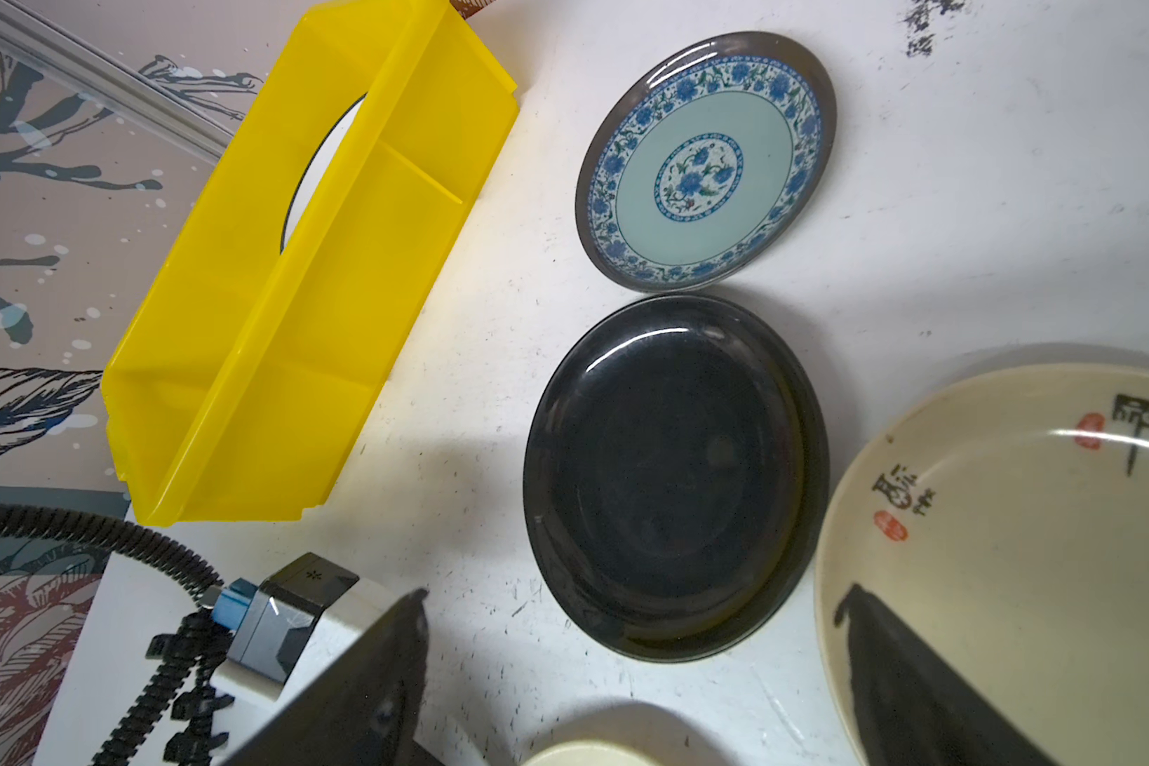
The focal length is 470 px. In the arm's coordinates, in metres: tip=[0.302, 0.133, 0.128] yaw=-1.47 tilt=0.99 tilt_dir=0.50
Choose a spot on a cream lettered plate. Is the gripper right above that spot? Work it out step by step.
Cream lettered plate: at (1059, 551)
Where the gripper would land: (777, 599)
Error right in the image ≈ 0.089 m
Error up in the image ≈ 0.014 m
Image right, in the arm's axes = (cos(yaw), sin(yaw)) = (cos(-1.47), sin(-1.47)) = (0.101, -0.995)
Image up, in the arm's axes = (-sin(yaw), cos(yaw)) = (0.995, 0.101)
Move = error right · image right + error up · image up = 0.089 · (0.101, -0.995) + 0.014 · (0.995, 0.101) = (0.023, -0.087) m
New position = tip + move = (0.302, 0.133) + (0.023, -0.087) = (0.325, 0.046) m
Length of the move = √(0.023² + (-0.087)²) = 0.090 m
Lined up (within 0.02 m)? 0.090 ≥ 0.02, so no
